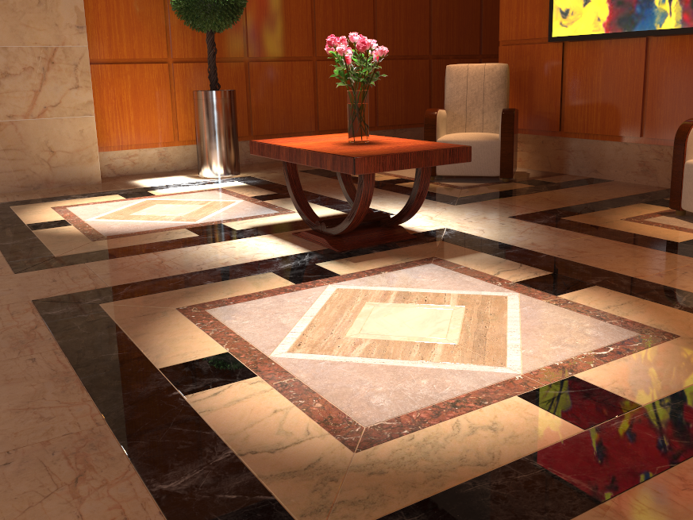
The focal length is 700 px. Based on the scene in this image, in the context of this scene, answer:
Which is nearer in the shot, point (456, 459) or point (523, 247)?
point (456, 459)

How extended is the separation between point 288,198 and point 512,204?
1.65m

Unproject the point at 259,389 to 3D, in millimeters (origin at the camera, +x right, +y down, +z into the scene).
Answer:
(-262, 387, 2133)

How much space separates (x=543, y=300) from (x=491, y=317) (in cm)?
31

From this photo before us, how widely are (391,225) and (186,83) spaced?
147 inches

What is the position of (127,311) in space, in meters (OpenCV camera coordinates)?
(-0.88, 0.21, 2.85)

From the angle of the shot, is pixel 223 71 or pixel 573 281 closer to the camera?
pixel 573 281

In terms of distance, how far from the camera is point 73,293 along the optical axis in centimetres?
311

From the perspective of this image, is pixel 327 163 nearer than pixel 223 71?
Yes

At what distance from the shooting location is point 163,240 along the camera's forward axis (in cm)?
406

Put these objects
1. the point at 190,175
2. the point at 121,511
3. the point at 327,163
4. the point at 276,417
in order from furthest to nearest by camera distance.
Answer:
the point at 190,175
the point at 327,163
the point at 276,417
the point at 121,511

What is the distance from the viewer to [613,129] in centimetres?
560

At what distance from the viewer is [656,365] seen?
87.6 inches

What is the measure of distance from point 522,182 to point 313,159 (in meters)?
2.73

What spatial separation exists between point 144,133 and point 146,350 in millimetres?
4699

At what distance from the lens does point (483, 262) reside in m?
3.43

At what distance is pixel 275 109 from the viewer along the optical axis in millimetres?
7383

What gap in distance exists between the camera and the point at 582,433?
72.4 inches

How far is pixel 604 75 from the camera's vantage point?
5.58 metres

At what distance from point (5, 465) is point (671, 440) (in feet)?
5.43

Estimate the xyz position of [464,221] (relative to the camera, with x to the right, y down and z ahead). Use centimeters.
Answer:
(73, -24, 436)

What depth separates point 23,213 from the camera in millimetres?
4945

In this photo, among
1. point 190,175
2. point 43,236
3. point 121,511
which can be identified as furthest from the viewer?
point 190,175
